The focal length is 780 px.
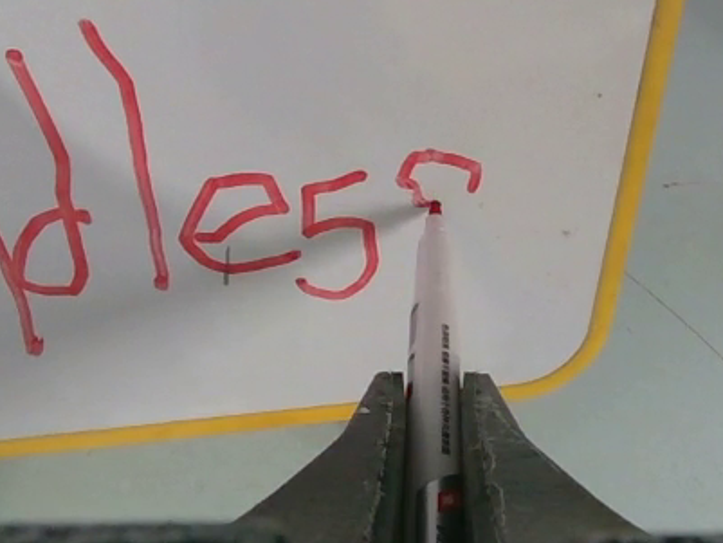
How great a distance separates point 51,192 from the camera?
0.176m

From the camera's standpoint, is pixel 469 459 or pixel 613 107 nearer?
pixel 469 459

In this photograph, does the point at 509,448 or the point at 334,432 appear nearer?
the point at 509,448

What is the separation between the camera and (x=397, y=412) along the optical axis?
11.8 cm

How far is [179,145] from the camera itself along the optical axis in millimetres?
173

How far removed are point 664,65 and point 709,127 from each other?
0.432 feet

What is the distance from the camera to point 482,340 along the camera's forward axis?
0.215 metres

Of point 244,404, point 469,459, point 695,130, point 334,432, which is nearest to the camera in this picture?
point 469,459

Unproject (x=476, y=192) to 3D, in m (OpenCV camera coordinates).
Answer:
(0.028, -0.019, 0.188)

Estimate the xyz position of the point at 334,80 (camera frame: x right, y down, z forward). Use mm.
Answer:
(-5, -41, 168)

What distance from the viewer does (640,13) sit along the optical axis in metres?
0.167

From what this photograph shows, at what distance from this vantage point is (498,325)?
212 mm

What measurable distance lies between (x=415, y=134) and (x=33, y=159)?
0.267 ft

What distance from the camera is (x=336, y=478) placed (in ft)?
0.302

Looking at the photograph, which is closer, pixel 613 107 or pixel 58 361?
pixel 613 107

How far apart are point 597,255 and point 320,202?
0.076 meters

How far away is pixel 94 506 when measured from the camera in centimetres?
23.8

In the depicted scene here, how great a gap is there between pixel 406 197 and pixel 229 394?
0.246ft

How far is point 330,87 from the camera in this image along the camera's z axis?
16.9cm

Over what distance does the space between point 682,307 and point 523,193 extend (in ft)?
0.383

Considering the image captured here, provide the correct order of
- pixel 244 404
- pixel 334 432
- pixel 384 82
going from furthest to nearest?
1. pixel 334 432
2. pixel 244 404
3. pixel 384 82

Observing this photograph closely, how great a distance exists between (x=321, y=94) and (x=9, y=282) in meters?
0.084

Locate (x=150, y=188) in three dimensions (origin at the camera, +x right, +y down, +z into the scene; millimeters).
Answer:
(-46, -18, 178)
